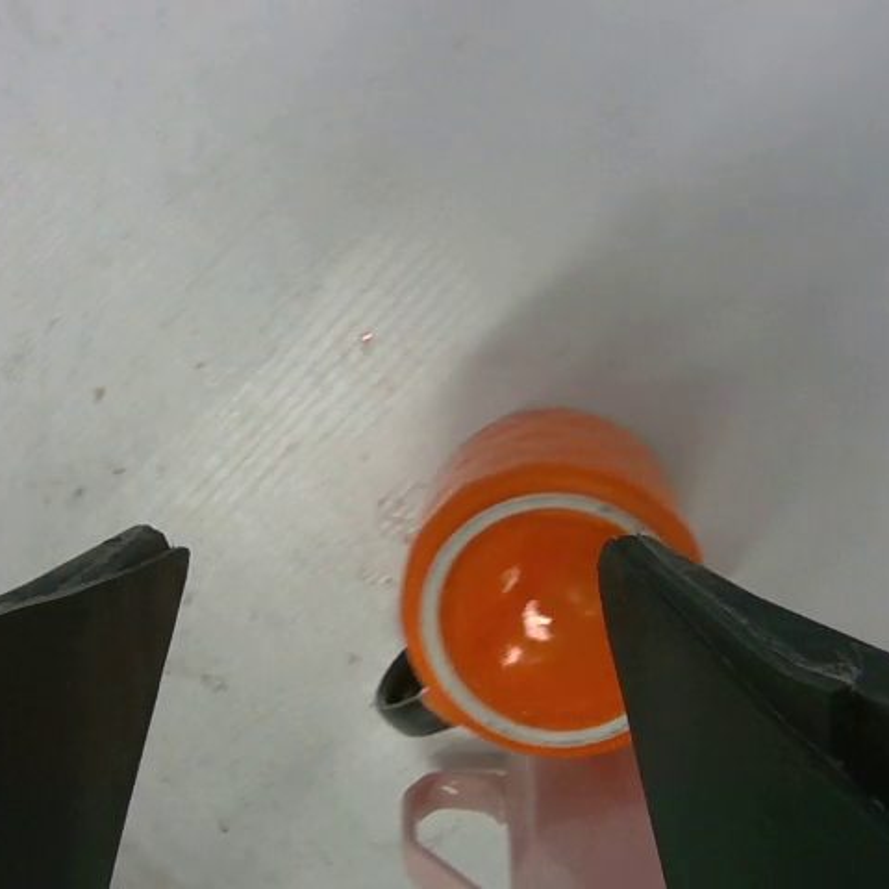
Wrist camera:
Tell me the sideways distance I'd have to cover to line up with the handle seen at (449, 791). No need to be exact. -> Right: 22mm
Tell me how much farther the gripper must advance to line up with the handle seen at (449, 791). No need to be exact. -> 15mm
